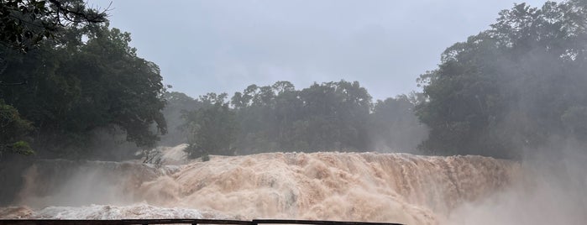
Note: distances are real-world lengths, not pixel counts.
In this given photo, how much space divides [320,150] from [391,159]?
23.8 metres

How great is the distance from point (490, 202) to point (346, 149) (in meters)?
23.1

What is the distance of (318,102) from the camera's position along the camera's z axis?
50844 millimetres

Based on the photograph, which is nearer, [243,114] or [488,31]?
[488,31]

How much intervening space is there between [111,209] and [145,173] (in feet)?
19.0

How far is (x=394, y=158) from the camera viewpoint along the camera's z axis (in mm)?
20219

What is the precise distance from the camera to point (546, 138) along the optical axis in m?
25.2

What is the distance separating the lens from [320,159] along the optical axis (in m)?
17.9

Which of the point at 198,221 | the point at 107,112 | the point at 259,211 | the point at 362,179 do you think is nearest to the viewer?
the point at 198,221

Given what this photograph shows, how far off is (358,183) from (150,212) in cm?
770

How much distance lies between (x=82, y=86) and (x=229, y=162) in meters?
7.31

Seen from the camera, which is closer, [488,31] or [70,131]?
[70,131]

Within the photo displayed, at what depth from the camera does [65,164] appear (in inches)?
746

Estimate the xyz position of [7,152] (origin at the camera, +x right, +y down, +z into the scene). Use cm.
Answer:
(-1025, 143, 1717)

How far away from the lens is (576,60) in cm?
2738

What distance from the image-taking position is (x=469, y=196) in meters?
22.1

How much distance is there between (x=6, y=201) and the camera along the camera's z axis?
17344mm

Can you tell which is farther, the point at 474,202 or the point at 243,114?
the point at 243,114

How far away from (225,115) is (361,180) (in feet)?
82.3

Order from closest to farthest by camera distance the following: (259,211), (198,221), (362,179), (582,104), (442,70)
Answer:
(198,221) < (259,211) < (362,179) < (582,104) < (442,70)

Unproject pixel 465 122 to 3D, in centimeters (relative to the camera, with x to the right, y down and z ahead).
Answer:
(1024, 57, 2845)

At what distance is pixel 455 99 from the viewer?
29953mm

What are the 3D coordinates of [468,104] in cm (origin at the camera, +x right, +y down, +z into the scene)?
(1084, -50, 2970)
